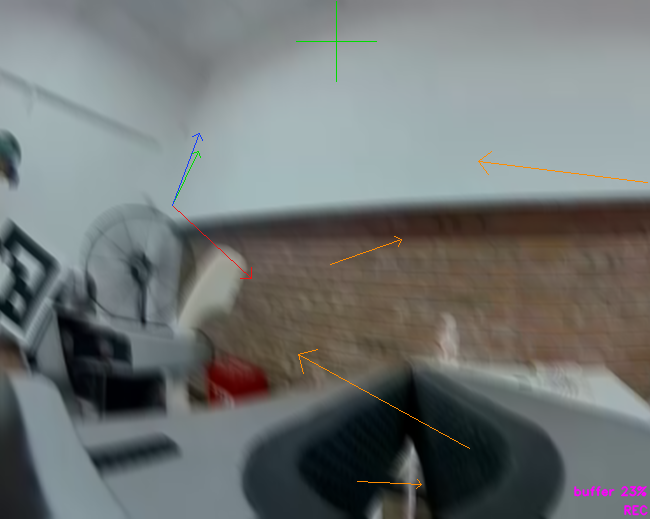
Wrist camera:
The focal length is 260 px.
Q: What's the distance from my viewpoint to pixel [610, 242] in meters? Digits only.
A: 0.63
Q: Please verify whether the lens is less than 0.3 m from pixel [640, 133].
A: no
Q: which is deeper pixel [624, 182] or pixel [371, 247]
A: pixel [371, 247]
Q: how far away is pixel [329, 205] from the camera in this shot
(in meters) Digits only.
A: 1.29
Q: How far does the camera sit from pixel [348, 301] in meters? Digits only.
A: 1.34
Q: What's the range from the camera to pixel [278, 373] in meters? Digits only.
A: 1.60
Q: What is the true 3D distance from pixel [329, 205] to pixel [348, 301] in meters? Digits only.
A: 0.49
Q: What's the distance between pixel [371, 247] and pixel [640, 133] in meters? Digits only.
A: 1.31
